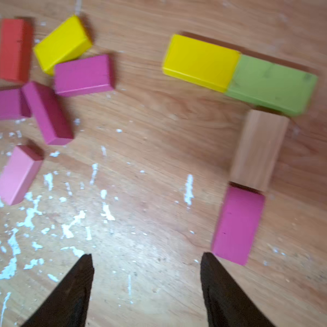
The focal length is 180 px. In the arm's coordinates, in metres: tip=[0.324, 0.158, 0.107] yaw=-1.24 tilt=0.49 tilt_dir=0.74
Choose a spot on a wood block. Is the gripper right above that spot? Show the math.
Wood block: pixel (258, 150)
Going straight down, the gripper lands at: (168, 212)
Error right in the image: about 0.078 m
Error up in the image: about 0.058 m
Image right, in the arm's axes = (cos(yaw), sin(yaw)) = (cos(-1.24), sin(-1.24)) = (0.325, -0.946)
Image up, in the arm's axes = (-sin(yaw), cos(yaw)) = (0.946, 0.325)
Move = error right * image right + error up * image up = 0.078 * (0.325, -0.946) + 0.058 * (0.946, 0.325) = (0.080, -0.055) m
Target = tip + move = (0.324, 0.158) + (0.080, -0.055) = (0.404, 0.103) m
Distance to move = sqrt(0.080^2 + (-0.055)^2) = 0.097 m
Lined up (within 0.02 m)? 0.097 >= 0.02, so no
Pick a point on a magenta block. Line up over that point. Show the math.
Magenta block: pixel (238, 224)
Going straight down, the gripper lands at: (168, 212)
Error right in the image: about 0.063 m
Error up in the image: about -0.002 m
Image right, in the arm's axes = (cos(yaw), sin(yaw)) = (cos(-1.24), sin(-1.24)) = (0.325, -0.946)
Image up, in the arm's axes = (-sin(yaw), cos(yaw)) = (0.946, 0.325)
Move = error right * image right + error up * image up = 0.063 * (0.325, -0.946) + (-0.002) * (0.946, 0.325) = (0.019, -0.060) m
Target = tip + move = (0.324, 0.158) + (0.019, -0.060) = (0.343, 0.098) m
Distance to move = sqrt(0.019^2 + (-0.060)^2) = 0.063 m
Lined up before moving (within 0.02 m)? 0.063 >= 0.02, so no
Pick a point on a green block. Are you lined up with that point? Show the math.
Green block: pixel (270, 83)
Going straight down, the gripper lands at: (168, 212)
Error right in the image: about 0.085 m
Error up in the image: about 0.109 m
Image right, in the arm's axes = (cos(yaw), sin(yaw)) = (cos(-1.24), sin(-1.24)) = (0.325, -0.946)
Image up, in the arm's axes = (-sin(yaw), cos(yaw)) = (0.946, 0.325)
Move = error right * image right + error up * image up = 0.085 * (0.325, -0.946) + 0.109 * (0.946, 0.325) = (0.131, -0.045) m
Target = tip + move = (0.324, 0.158) + (0.131, -0.045) = (0.455, 0.113) m
Distance to move = sqrt(0.131^2 + (-0.045)^2) = 0.139 m
Lined up (within 0.02 m)? 0.139 >= 0.02, so no
